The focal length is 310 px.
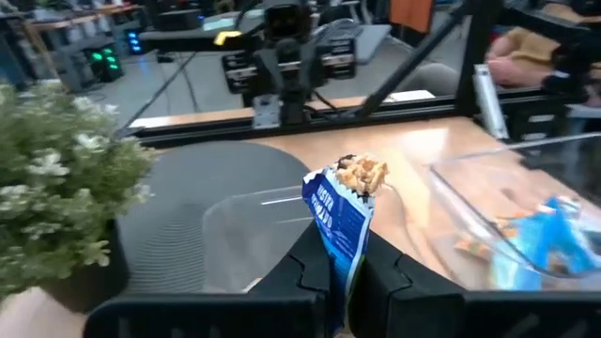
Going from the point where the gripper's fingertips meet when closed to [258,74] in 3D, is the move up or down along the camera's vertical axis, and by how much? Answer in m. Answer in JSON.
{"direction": "up", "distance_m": 0.154}

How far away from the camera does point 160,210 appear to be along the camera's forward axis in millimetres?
450

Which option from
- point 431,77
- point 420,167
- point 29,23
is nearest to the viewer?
point 420,167

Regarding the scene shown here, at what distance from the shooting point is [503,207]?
0.403m

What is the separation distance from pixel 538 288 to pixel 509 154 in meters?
0.151

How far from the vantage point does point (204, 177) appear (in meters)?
0.518

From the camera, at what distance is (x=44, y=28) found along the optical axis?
10.622 feet

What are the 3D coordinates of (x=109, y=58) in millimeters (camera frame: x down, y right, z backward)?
(-1372, -2337, -3632)

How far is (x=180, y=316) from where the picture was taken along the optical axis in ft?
0.117

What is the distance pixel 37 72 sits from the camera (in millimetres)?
3370

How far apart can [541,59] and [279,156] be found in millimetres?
688

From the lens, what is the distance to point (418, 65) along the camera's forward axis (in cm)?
59.4

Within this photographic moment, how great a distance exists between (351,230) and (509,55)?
94.1cm

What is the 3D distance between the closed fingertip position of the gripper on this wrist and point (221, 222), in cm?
18.5

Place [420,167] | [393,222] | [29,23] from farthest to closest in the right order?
[29,23], [420,167], [393,222]

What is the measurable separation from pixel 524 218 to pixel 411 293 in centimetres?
33.8

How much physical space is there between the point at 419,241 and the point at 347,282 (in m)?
0.322

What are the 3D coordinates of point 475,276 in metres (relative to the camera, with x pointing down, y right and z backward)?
(0.109, 0.181, -0.315)

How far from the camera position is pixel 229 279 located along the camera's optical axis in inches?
12.90

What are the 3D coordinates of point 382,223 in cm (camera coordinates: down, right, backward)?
(6.7, 10.3, -39.5)

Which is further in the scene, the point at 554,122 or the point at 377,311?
the point at 554,122

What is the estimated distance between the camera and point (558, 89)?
673 mm

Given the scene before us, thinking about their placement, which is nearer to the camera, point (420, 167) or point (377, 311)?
point (377, 311)

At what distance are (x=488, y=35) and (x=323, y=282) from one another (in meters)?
0.665

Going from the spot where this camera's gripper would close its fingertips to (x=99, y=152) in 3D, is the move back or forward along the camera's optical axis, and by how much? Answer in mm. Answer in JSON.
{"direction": "forward", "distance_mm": 121}

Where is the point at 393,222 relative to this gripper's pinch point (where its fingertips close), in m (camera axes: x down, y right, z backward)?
(0.047, 0.108, -0.285)

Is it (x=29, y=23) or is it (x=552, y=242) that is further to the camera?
(x=29, y=23)
